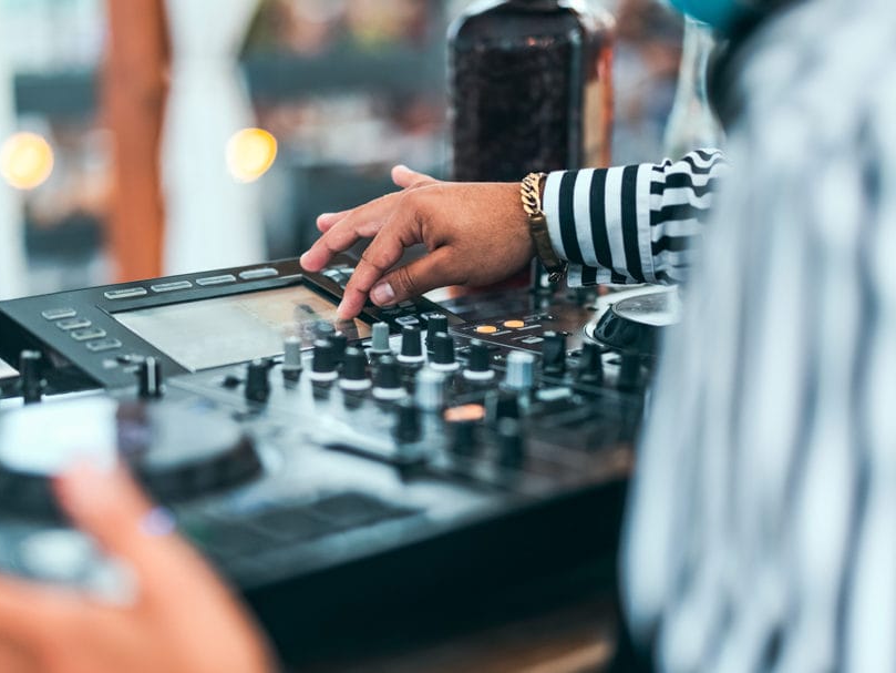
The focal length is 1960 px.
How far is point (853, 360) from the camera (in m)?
0.824
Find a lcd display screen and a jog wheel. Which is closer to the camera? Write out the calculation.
Lcd display screen: pixel (236, 326), depth ≈ 122.5 cm
Jog wheel: pixel (98, 438), depth ≈ 95.7 cm
Depths: 95.7 < 122.5
Closer: jog wheel
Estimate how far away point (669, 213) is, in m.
1.285
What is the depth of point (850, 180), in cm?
82.4
